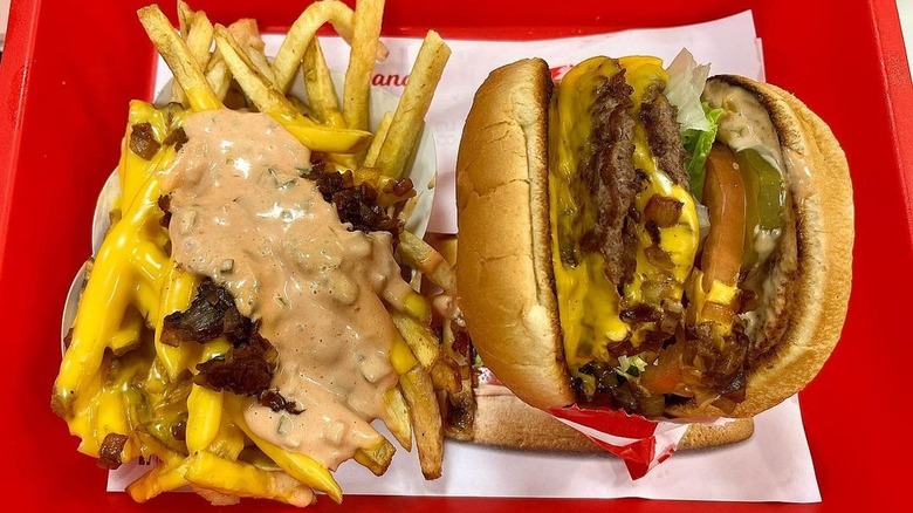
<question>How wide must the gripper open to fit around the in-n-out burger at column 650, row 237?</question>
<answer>around 9.8 cm</answer>
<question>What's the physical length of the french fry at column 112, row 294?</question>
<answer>around 7.8 cm</answer>
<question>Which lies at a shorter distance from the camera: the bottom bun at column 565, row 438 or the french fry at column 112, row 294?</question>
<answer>the french fry</answer>
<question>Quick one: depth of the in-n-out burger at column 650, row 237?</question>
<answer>around 23.3 cm</answer>
